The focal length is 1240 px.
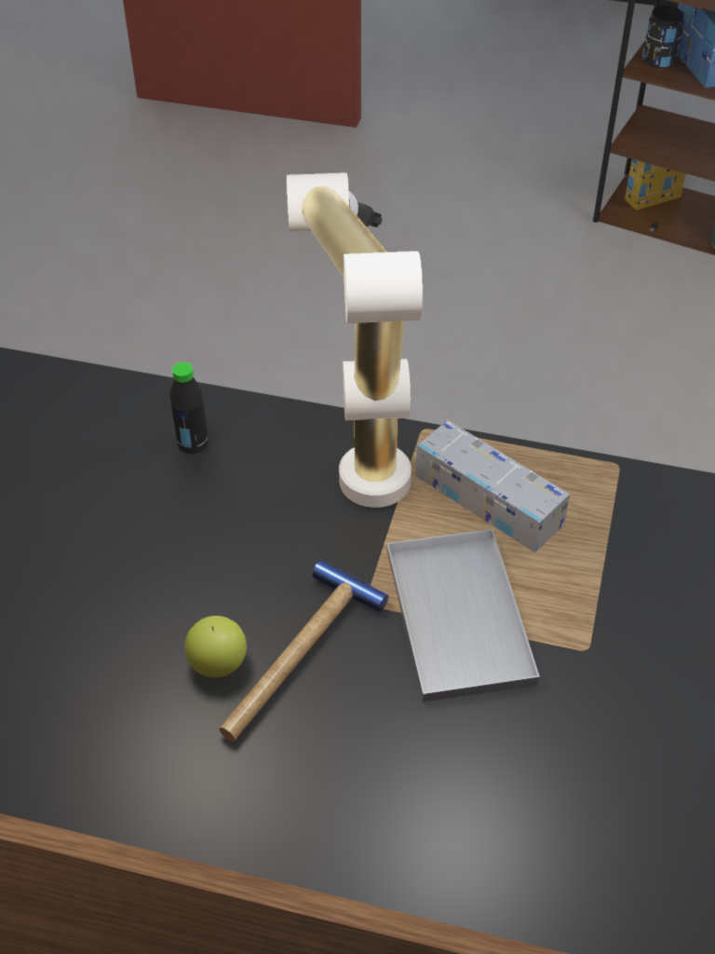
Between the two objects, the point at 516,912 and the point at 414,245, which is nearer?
the point at 516,912

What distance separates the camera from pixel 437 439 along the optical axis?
6.085 ft

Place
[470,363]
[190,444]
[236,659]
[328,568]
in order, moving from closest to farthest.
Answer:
[236,659]
[328,568]
[190,444]
[470,363]

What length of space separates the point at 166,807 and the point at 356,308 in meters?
0.649

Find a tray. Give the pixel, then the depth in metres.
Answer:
(460,616), 1.714 metres

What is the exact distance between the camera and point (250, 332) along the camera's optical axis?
3228 mm

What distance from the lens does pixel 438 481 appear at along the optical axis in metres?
1.860

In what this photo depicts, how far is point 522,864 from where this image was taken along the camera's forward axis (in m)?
1.473

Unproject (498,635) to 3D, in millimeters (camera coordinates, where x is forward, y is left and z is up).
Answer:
(1692, -192, -216)

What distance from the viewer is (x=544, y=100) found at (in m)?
3.998

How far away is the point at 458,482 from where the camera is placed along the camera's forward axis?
182.6cm

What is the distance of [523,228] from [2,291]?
57.20 inches

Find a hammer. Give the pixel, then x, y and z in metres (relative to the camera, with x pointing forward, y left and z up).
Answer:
(303,642), at (1.660, 0.071, -0.220)

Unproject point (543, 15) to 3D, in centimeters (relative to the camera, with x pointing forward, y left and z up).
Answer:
(438.2, -65.4, 162.5)

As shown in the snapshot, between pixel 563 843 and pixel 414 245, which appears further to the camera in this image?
pixel 414 245

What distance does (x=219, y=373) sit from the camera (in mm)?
3122

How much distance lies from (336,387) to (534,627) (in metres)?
1.476

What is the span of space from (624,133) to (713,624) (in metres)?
2.093

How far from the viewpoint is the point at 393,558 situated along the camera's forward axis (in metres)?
1.784
